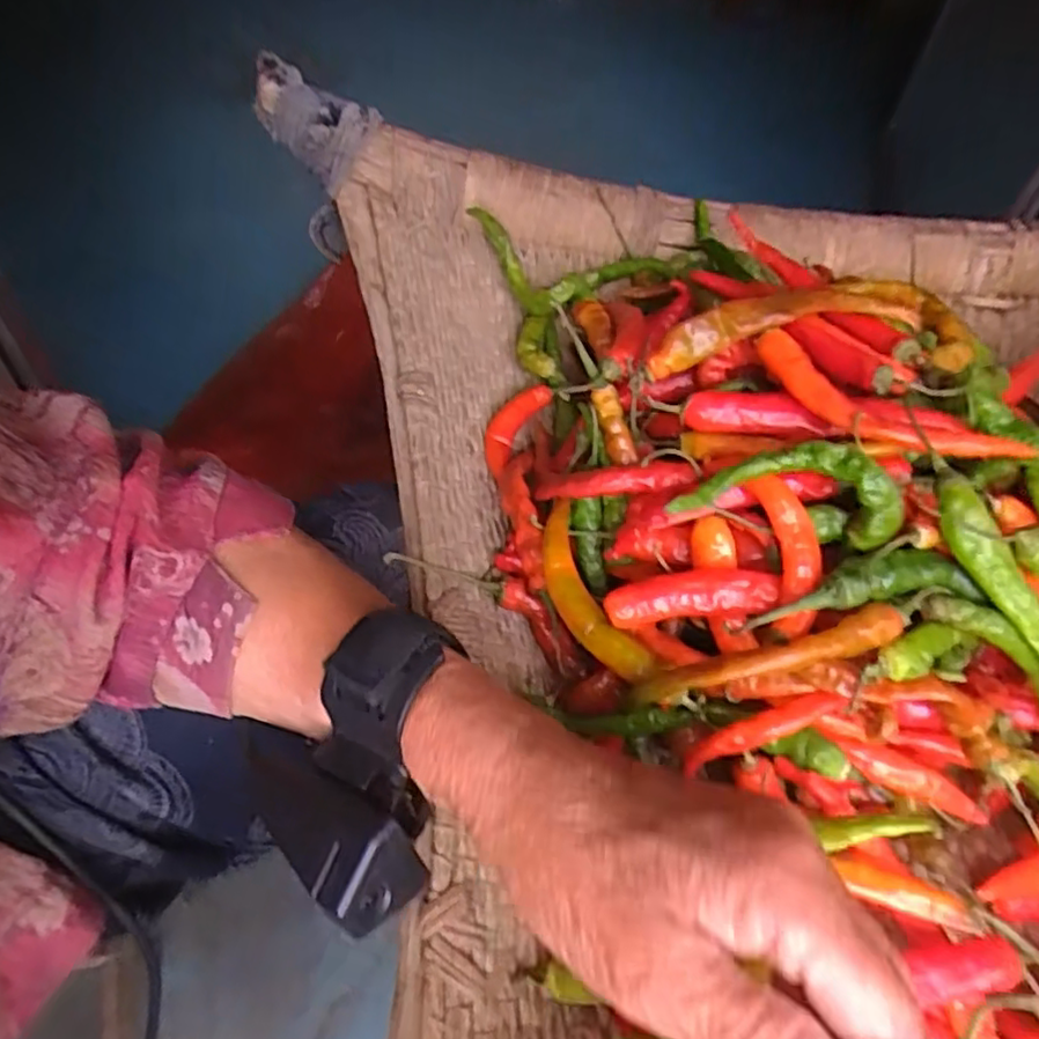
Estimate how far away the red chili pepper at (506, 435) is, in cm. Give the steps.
Edges: (549, 386), (489, 472)
Actual size ≈ 5.4 cm
Size in the image = √((549 − 489)² + (472 − 386)²) = 105 px
Focal length ≈ 740 px
Depth = focal length × actual size ÷ size in the image = 740 × 5.4 ÷ 105 = 38.1 cm
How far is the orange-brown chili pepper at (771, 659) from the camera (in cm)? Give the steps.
Edges: (639, 701), (906, 615)
Actual size ≈ 9.8 cm
Size in the image = √((906 − 639)² + (701 − 615)²) = 281 px
Depth = focal length × actual size ÷ size in the image = 740 × 9.8 ÷ 281 = 25.8 cm
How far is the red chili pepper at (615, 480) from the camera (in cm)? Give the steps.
Edges: (535, 491), (694, 471)
Actual size ≈ 6.6 cm
Size in the image = √((694 − 535)² + (491 − 471)²) = 160 px
Depth = focal length × actual size ÷ size in the image = 740 × 6.6 ÷ 160 = 30.5 cm
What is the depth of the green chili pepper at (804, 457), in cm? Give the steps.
Edges: (677, 497), (893, 539)
Actual size ≈ 7.8 cm
Size in the image = √((893 − 677)² + (539 − 497)²) = 220 px
Depth = focal length × actual size ÷ size in the image = 740 × 7.8 ÷ 220 = 26.2 cm
